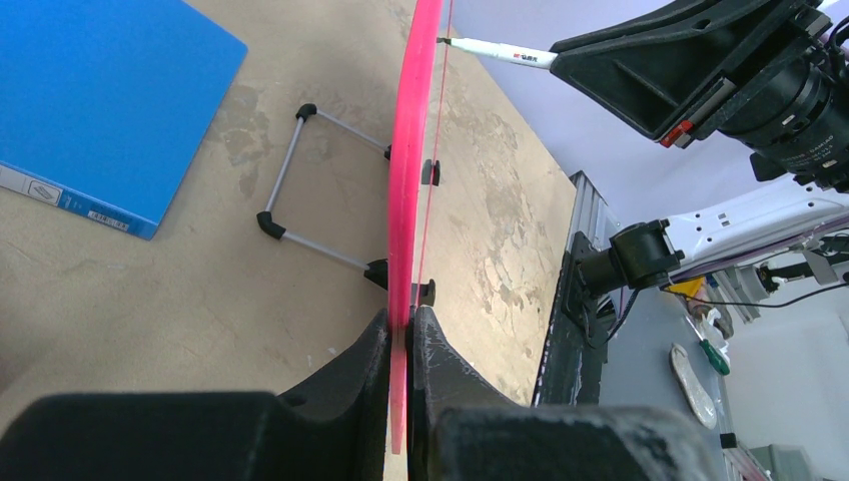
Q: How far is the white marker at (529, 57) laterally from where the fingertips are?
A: right by 6.7 cm
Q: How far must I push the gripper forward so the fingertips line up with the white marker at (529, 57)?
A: 17.4 cm
